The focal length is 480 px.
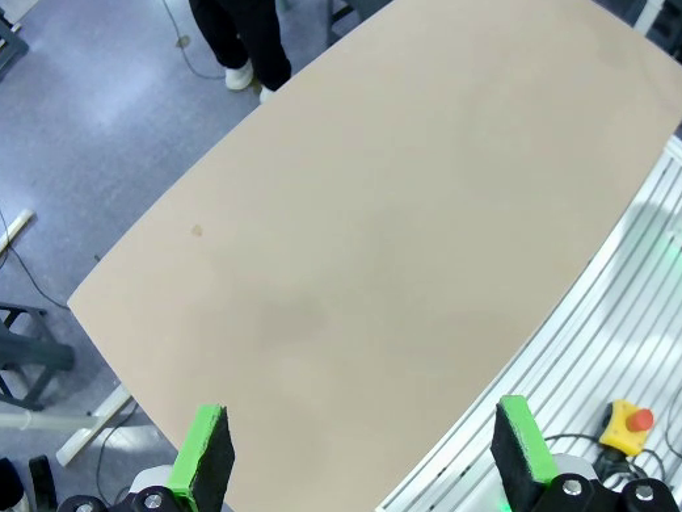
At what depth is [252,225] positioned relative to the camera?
0.752m

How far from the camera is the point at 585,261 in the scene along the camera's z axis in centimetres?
67.7

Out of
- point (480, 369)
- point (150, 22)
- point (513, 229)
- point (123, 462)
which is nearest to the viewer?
point (480, 369)

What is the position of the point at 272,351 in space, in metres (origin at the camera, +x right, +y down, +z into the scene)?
(-0.102, 0.139, 0.685)

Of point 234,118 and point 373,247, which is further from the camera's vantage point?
point 234,118

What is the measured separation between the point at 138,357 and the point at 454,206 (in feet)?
1.820

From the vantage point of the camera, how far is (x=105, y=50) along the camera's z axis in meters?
2.160

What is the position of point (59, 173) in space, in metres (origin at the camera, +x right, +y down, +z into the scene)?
(-1.308, -0.394, 1.931)

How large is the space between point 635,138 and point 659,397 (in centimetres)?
48.4

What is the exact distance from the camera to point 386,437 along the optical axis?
2.063 feet

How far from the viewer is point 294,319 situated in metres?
0.696

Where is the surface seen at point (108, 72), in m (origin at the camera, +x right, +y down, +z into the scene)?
(-1.181, -0.935, 2.099)

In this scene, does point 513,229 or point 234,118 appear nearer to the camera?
point 513,229

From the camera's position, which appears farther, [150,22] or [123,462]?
[150,22]

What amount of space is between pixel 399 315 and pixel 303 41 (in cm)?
171.0

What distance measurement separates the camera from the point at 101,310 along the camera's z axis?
0.735 m

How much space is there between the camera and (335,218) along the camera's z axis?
2.431ft

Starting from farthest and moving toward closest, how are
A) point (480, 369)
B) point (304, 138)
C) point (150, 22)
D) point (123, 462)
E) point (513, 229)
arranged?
1. point (150, 22)
2. point (123, 462)
3. point (304, 138)
4. point (513, 229)
5. point (480, 369)

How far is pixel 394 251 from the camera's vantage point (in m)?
0.714

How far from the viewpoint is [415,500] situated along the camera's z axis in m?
0.721

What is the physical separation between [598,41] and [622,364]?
652mm

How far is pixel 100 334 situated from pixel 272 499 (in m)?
0.389

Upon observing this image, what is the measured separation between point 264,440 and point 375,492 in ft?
0.577
